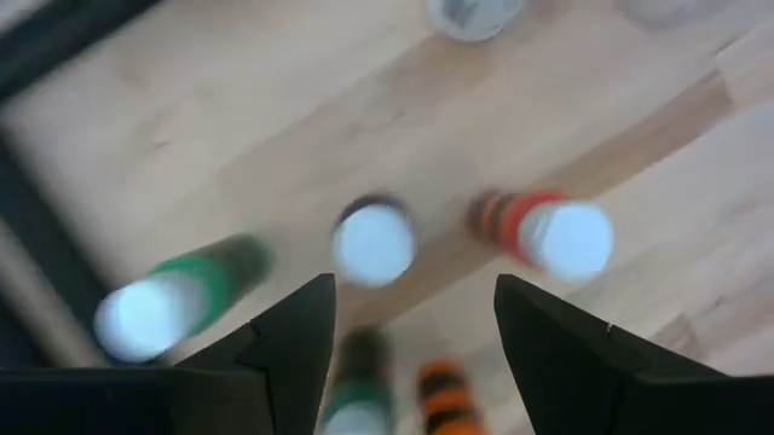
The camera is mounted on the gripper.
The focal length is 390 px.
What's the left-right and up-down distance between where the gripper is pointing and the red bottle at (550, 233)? 0.044 m right; 0.007 m up
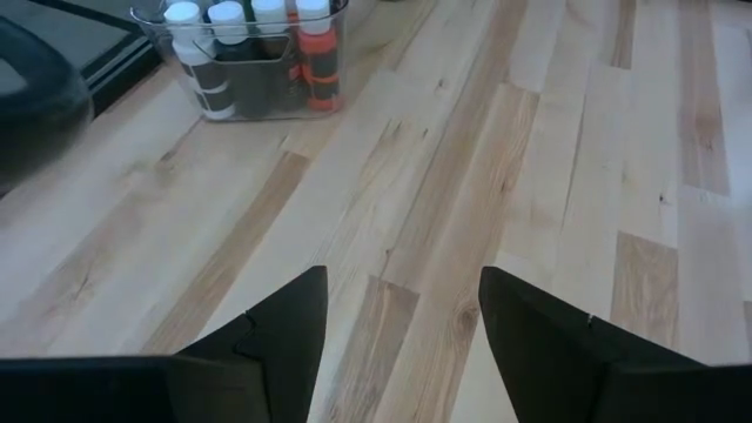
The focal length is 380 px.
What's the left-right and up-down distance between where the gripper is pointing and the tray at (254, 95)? 0.125 m left; 0.040 m up
